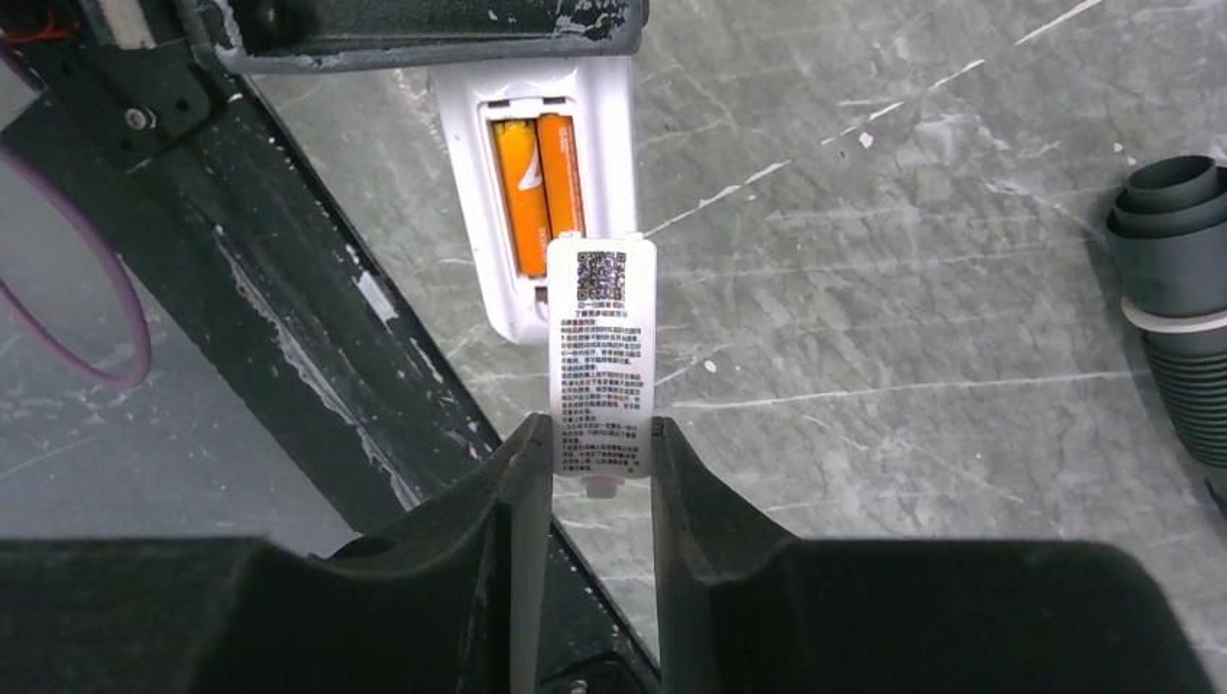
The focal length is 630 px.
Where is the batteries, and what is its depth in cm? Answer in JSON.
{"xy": [540, 180], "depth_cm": 16.3}
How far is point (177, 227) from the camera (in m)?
0.339
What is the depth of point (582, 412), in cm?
15.2
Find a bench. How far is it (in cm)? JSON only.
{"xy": [897, 333], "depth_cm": 34.7}
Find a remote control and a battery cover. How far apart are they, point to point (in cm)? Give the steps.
Remote control: pixel (611, 174), depth ≈ 16.1 cm
Battery cover: pixel (601, 333), depth ≈ 14.6 cm
Offset across the image ≈ 4.1 cm
Depth offset = 16.1 - 14.6 = 1.5 cm
Distance = √(offset across the image² + depth offset²) = √(4.1² + 1.5²) = 4.4 cm
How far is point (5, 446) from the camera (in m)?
0.402
